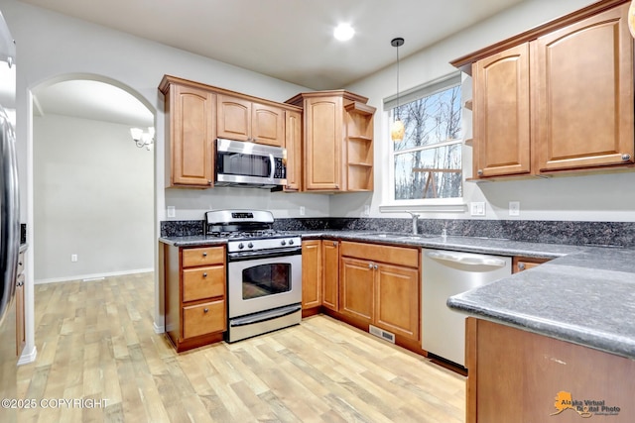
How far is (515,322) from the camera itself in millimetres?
667

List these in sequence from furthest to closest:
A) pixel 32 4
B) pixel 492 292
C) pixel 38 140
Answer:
pixel 38 140 > pixel 32 4 > pixel 492 292

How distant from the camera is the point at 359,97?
11.6 feet

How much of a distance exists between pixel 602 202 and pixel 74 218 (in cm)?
646

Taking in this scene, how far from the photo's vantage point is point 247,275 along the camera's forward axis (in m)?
2.78

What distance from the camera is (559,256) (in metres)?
1.65

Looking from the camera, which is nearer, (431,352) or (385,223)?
(431,352)

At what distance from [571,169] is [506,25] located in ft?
4.58

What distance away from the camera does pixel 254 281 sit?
2828 millimetres

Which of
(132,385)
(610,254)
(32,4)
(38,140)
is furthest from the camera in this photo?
(38,140)

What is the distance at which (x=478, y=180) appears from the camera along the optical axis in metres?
2.35

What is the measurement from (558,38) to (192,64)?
306cm

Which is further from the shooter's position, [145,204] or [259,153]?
[145,204]

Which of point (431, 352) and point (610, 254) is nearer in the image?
point (610, 254)

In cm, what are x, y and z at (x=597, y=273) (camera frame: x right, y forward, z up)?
(98, 108, -22)

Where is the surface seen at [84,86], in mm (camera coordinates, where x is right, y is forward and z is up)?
(-2828, 3752, 1519)

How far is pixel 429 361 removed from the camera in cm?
231

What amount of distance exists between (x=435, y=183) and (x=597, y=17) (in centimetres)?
167

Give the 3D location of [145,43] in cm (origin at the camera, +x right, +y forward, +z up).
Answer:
(-161, 288, 157)

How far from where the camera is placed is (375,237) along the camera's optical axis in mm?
2773

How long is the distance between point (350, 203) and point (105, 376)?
2865 mm

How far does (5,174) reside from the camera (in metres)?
0.86

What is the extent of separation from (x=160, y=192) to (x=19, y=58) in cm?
138
